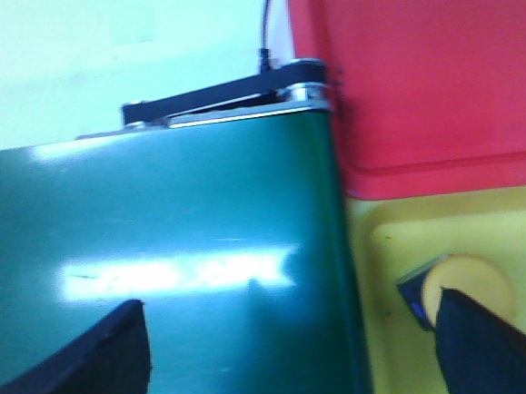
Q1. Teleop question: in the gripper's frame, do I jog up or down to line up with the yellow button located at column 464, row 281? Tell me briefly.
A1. Shift down.

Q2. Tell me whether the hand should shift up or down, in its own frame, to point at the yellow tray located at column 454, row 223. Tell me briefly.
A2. The gripper should go down.

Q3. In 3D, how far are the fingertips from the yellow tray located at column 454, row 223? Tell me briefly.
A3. Roughly 178 millimeters.

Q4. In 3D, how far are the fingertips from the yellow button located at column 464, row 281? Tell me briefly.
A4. Roughly 104 millimeters.

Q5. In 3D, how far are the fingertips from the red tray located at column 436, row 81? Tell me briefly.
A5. Roughly 216 millimeters.

